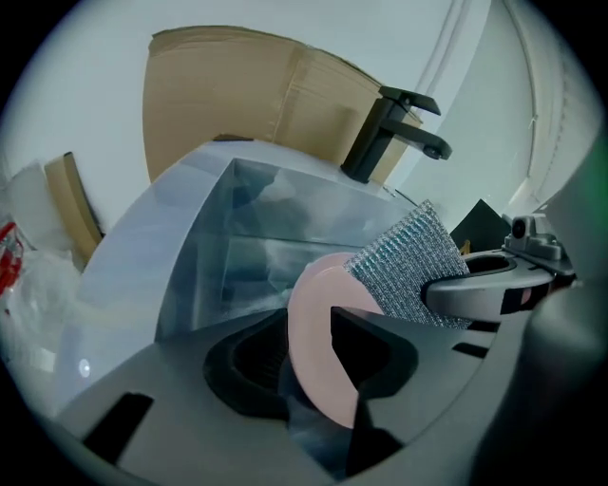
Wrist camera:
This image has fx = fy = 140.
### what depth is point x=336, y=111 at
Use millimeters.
Point x=336, y=111 sits 217 mm from the camera.

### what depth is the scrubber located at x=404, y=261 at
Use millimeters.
The scrubber located at x=404, y=261 sits 110 mm from the camera.

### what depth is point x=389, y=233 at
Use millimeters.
Point x=389, y=233 sits 116 mm from the camera.

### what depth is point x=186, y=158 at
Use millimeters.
Point x=186, y=158 sits 101 mm from the camera.

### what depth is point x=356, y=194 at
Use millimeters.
Point x=356, y=194 sits 209 mm from the camera.

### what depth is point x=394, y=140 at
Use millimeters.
Point x=394, y=140 sits 270 mm from the camera.

